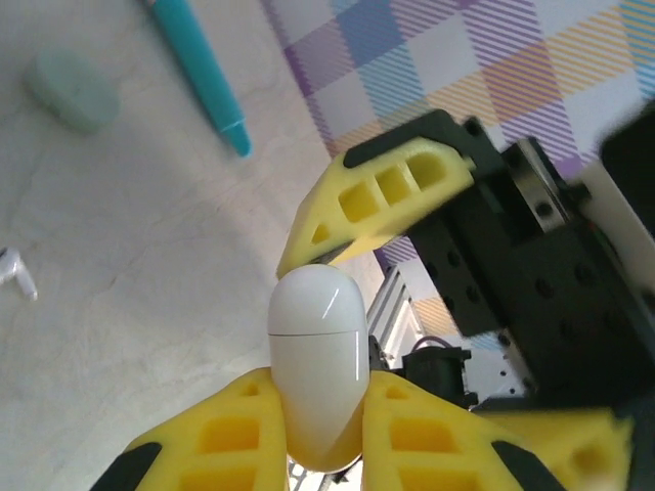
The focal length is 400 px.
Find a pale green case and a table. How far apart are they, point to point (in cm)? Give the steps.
Pale green case: pixel (72, 93), depth ≈ 27.4 cm
Table: pixel (122, 307), depth ≈ 28.8 cm
Difference in the image plane ≈ 15.2 cm
Depth difference = 28.8 - 27.4 = 1.4 cm
Total distance = √(difference in the image plane² + depth difference²) = √(15.2² + 1.4²) = 15.3 cm
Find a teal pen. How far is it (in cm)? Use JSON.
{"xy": [200, 71], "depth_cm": 40.2}
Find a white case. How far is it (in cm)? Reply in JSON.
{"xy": [318, 326], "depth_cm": 7.7}
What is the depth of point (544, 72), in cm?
57.7
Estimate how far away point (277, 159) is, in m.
0.52
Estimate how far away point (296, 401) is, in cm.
7.7
